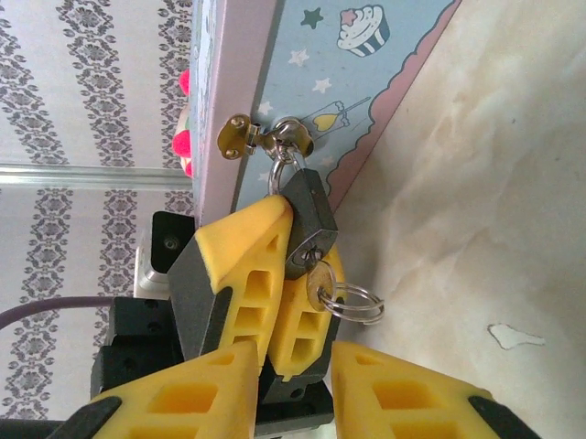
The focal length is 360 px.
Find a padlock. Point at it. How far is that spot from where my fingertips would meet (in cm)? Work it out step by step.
Where the fingertips would meet: pixel (295, 359), depth ≈ 9.3 cm
Padlock: pixel (314, 230), depth ≈ 11.8 cm
Ahead = object depth - fingertip depth = 11.8 - 9.3 = 2.5 cm
Right of the fingertips ≈ 0.6 cm
Down from the fingertips ≈ -3.3 cm
Straight-line distance = √(ahead² + right² + down²) = √(2.5² + 0.6² + (-3.3)²) = 4.2 cm
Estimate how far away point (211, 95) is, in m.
0.13
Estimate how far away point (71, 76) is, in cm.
58.8
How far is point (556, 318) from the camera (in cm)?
8.6
